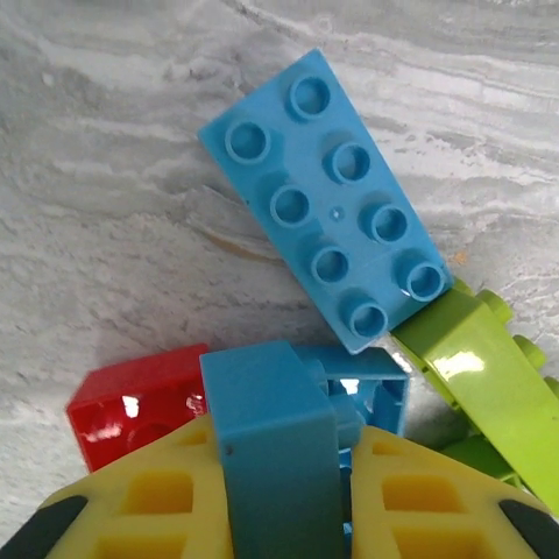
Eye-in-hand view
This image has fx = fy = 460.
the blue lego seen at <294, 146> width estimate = 3.1 centimeters.
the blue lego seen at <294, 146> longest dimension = 6.2 centimeters.
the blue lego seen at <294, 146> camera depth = 9.8 centimeters.
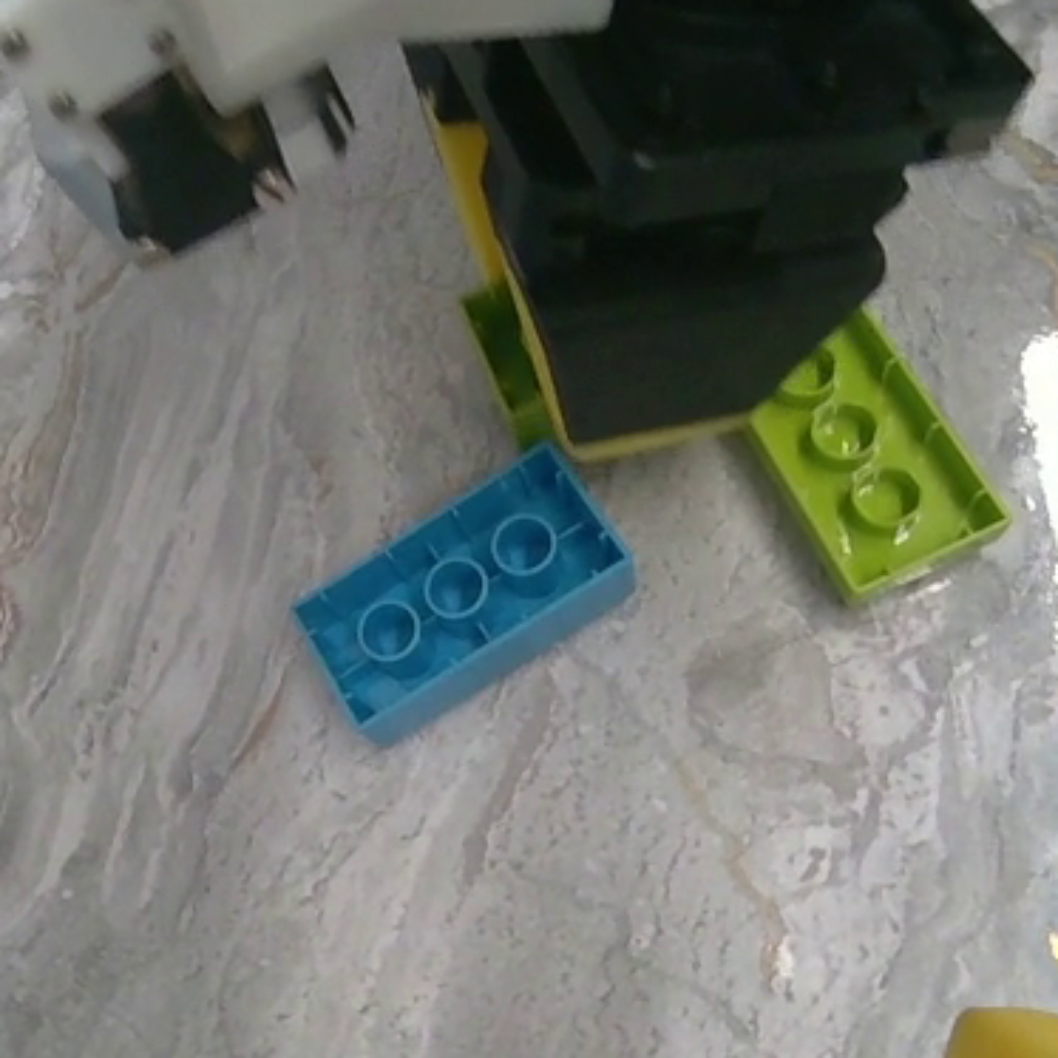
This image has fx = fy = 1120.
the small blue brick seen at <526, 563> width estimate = 3.6 centimeters.
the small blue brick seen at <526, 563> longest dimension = 6.4 centimeters.
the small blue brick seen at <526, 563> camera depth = 22.8 centimeters.
